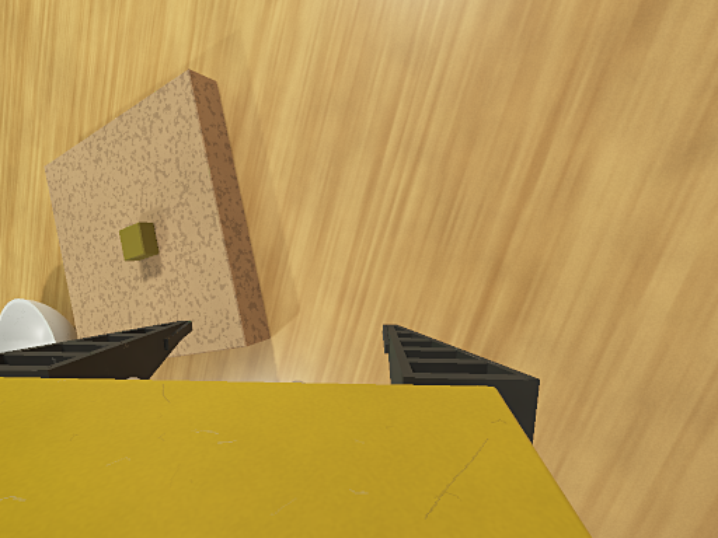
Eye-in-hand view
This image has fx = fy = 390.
### How much farther off is the spot at pixel (397, 126) than the spot at pixel (581, 390)? Roughly is fine. Say it as you would aloud.
Thirty-one millimetres

### Estimate how far the box at (188, 213) lies from the spot at pixel (630, 212) in the physical scene. Roughly is fine. Say it as you would aloud.
Two hundred forty-four millimetres

### If I'm looking through this camera, how far away is the spot at pixel (530, 171)? Roughly is fine. Say it as you would aloud.
One hundred seventy-nine millimetres

### Looking at this photo, is the spot at pixel (713, 290) or the spot at pixel (229, 171) farther from where the picture was taken?
The spot at pixel (229, 171)

### From the camera's viewpoint, is the spot at pixel (577, 498) closer in than the box at (188, 213)?
Yes

### By what amount is the block at (139, 241) deeper than the spot at pixel (630, 212)? Roughly is fine. Say it as you would aloud.
Ninety-eight millimetres

